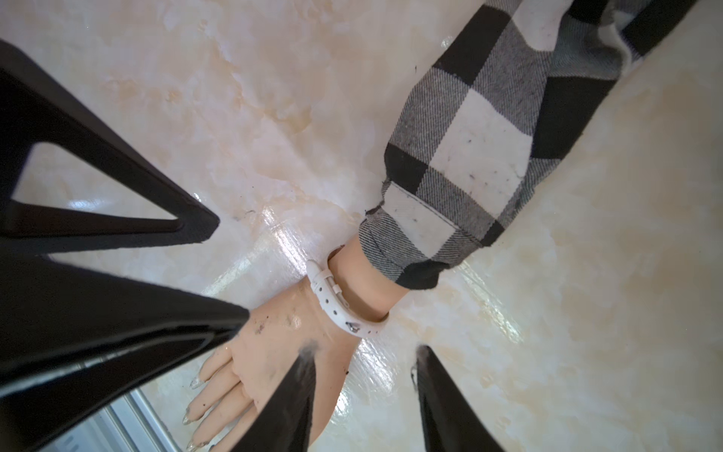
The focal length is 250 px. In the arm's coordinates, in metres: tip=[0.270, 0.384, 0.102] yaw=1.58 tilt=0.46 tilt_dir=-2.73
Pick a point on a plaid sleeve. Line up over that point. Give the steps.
Plaid sleeve: at (501, 107)
Spot straight below the gripper: (379, 310)
Offset right in the picture ≈ 0.057 m
Offset up in the picture ≈ 0.099 m
Picture right, in the arm's axes = (cos(yaw), sin(yaw)) = (cos(1.58), sin(1.58)) = (-0.009, 1.000)
Picture up, in the arm's axes = (-sin(yaw), cos(yaw)) = (-1.000, -0.009)
Move = offset right × picture right + offset up × picture up = 0.057 × (-0.009, 1.000) + 0.099 × (-1.000, -0.009) = (-0.100, 0.056) m
Target = tip + move = (0.270, 0.384) + (-0.100, 0.056) = (0.170, 0.440) m
Distance to move = √((-0.100)² + 0.056²) = 0.115 m
Lined up to begin with (within 0.02 m)? 0.115 ≥ 0.02, so no
